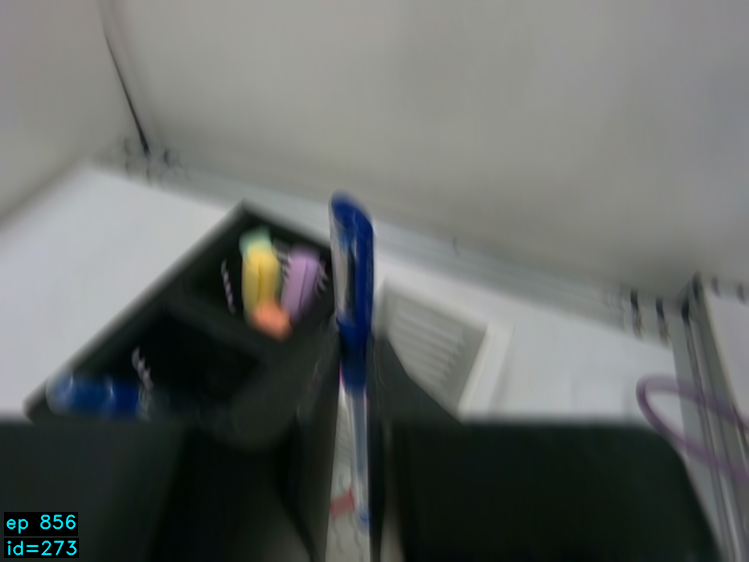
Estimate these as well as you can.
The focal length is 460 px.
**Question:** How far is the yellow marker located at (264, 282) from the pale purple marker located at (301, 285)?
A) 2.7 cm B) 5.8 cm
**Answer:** A

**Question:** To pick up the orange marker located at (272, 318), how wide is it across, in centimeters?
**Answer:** 2.2 cm

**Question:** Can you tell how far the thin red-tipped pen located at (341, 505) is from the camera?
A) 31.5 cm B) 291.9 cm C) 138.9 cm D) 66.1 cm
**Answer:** A

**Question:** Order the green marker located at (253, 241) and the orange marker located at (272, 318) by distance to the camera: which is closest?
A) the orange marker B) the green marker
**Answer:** A

